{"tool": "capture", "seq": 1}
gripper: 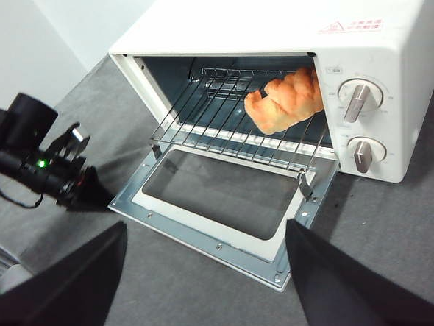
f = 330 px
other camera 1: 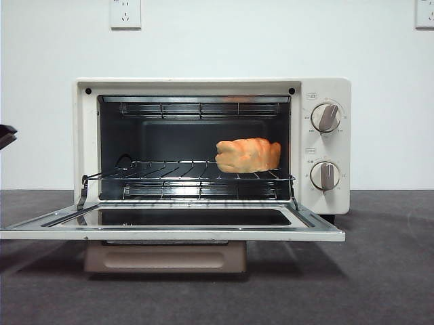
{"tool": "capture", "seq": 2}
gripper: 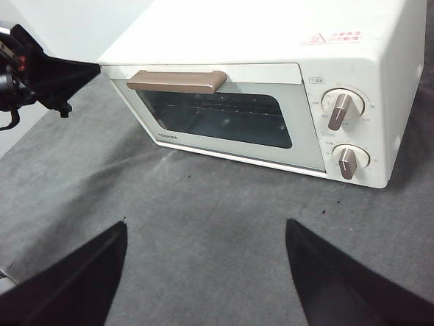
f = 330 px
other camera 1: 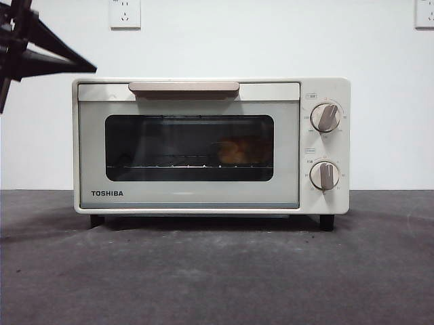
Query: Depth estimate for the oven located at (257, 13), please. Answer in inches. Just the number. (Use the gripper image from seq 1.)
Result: 13.8
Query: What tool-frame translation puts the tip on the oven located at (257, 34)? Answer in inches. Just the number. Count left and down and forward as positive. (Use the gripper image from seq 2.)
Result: -2.1, -2.4, +9.9
